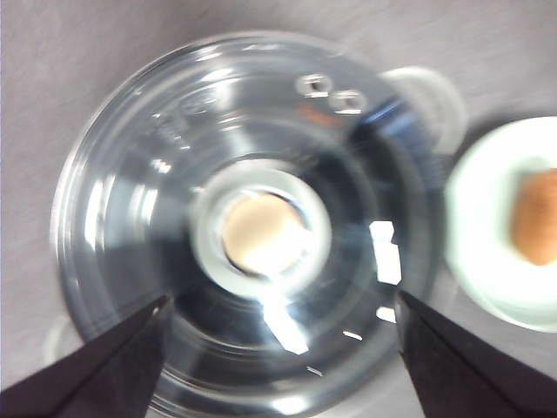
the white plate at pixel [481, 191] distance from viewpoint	39.9 centimeters.
